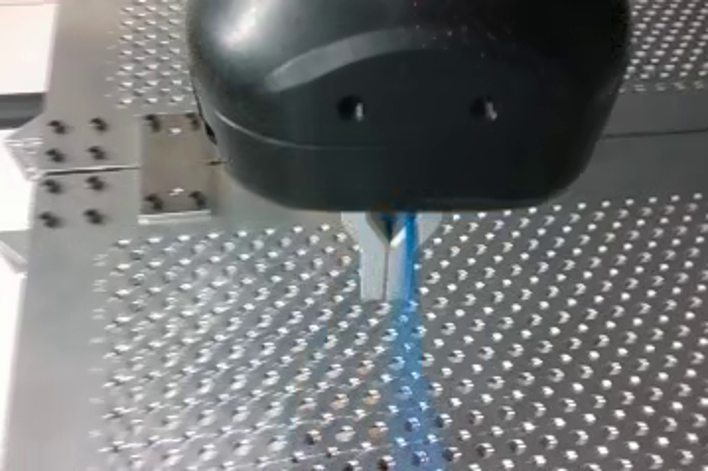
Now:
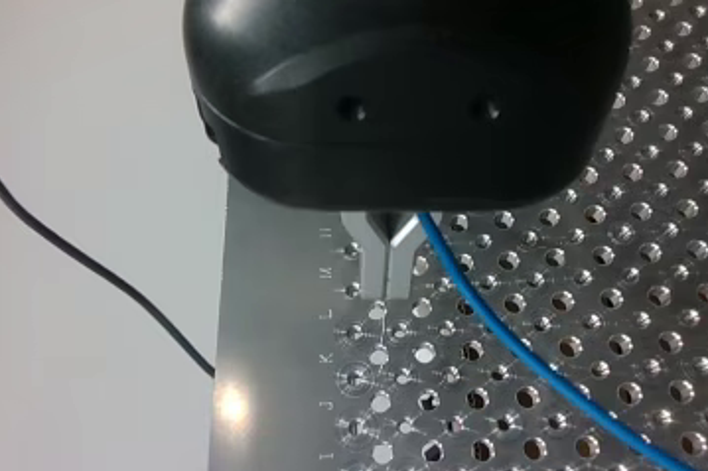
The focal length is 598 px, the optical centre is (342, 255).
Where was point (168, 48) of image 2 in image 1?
out of view
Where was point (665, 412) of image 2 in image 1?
out of view
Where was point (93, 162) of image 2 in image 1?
out of view
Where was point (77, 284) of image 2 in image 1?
out of view
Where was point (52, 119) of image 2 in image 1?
out of view
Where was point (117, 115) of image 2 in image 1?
out of view
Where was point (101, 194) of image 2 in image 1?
out of view
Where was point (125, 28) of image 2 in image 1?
out of view
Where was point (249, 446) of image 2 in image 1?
out of view
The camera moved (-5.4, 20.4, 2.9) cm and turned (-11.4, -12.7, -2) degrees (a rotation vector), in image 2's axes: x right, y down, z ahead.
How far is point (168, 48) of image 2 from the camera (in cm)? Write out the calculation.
Same point in image 1: out of view, so can't triangulate
Depth ≈ 36.5 cm
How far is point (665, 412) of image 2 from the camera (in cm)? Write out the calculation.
Same point in image 1: out of view, so can't triangulate
Depth ≈ 23.9 cm
